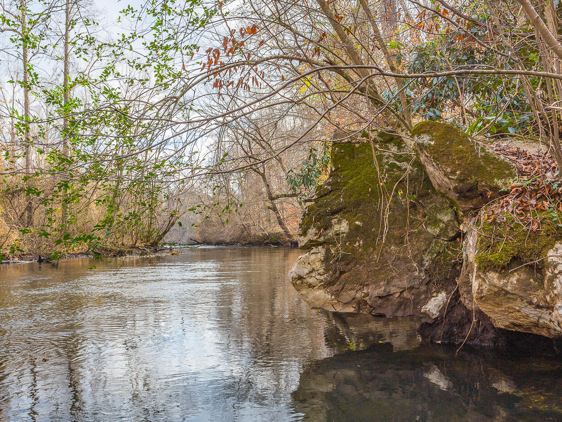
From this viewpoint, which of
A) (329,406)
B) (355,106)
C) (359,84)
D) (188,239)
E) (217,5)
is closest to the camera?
(359,84)

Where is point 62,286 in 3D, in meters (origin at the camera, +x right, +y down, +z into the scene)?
(-5.67, 1.95, 10.51)

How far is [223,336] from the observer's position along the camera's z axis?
605 centimetres

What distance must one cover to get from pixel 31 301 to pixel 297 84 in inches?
284

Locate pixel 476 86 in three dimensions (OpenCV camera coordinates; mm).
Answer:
(3225, -2053, 7029)

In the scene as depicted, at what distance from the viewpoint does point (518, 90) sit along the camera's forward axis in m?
6.14

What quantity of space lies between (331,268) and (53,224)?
17225 millimetres

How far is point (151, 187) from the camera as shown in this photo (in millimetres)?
4856

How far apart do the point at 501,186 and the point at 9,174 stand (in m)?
5.19

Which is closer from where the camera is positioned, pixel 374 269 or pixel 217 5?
pixel 217 5

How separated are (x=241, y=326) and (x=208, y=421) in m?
3.13

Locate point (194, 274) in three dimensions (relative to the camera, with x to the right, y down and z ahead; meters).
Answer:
(-2.80, 2.05, 13.34)

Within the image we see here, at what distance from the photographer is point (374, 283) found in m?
6.79

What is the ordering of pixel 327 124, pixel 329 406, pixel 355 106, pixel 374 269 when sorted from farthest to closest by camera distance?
pixel 327 124, pixel 355 106, pixel 374 269, pixel 329 406

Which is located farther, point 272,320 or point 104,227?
point 272,320

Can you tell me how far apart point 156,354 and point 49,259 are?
174cm

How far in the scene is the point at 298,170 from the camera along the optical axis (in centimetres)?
1014

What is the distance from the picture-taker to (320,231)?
7385 millimetres

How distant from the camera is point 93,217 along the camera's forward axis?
21.1m

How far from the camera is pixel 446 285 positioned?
6032mm

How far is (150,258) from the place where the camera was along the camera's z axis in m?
20.2

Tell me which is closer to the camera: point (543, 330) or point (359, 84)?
point (359, 84)

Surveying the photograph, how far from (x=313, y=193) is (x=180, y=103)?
383 cm
